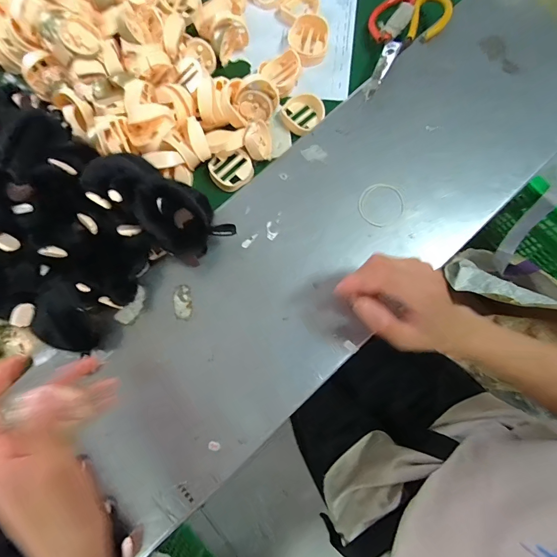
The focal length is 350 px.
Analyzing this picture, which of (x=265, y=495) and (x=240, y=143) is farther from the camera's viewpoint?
(x=265, y=495)

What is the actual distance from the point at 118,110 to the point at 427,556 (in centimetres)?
60.8

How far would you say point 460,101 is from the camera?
0.44m

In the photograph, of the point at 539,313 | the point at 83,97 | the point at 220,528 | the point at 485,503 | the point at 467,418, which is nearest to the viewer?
the point at 485,503

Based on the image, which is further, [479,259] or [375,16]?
[479,259]

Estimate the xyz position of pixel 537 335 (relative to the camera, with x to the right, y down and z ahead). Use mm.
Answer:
(470, 103, 658)

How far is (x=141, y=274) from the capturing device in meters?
0.44

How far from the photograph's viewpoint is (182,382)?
415mm

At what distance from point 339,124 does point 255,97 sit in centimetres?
11.6

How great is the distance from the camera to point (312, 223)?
1.430 feet

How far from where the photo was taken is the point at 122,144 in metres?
0.43

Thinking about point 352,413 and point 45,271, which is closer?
point 45,271

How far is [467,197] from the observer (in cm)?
43.1

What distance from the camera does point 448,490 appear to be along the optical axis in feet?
1.32

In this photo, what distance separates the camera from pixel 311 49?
0.50 metres

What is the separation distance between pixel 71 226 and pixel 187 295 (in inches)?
5.89

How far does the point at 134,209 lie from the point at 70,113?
0.19m

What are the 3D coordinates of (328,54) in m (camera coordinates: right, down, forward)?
(0.073, -0.332, 0.513)

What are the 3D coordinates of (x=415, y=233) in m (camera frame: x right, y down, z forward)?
(0.164, -0.056, 0.427)

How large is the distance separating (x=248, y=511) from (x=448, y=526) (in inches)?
30.61

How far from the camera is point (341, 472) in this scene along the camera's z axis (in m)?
0.50

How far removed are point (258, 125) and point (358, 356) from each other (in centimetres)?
34.8

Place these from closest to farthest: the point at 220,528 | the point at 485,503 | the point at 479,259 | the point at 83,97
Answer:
1. the point at 485,503
2. the point at 83,97
3. the point at 479,259
4. the point at 220,528
